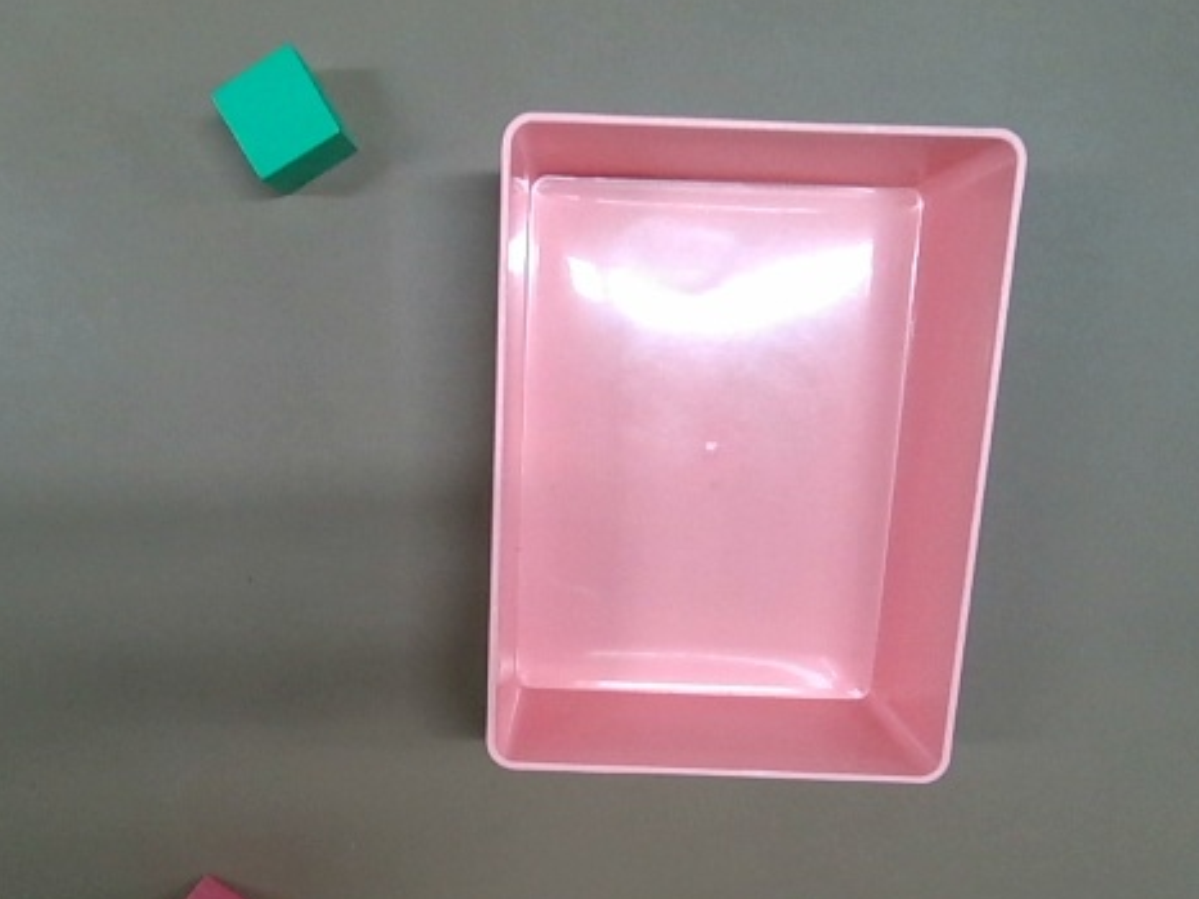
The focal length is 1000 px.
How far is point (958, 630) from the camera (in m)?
0.499
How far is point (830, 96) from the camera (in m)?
0.536
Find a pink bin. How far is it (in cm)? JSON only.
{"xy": [753, 309], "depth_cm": 56.2}
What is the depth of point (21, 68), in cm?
54.1
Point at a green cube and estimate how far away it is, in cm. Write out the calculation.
Position in the image: (281, 116)
Opposite edges: (242, 146), (325, 95)
Span in pixels = sqrt((325 - 242)^2 + (146 - 95)^2) = 97 px
True span ≈ 4.9 cm
Depth = focal length * true span / span in pixels = 1000 * 4.9 / 97 = 50.5 cm
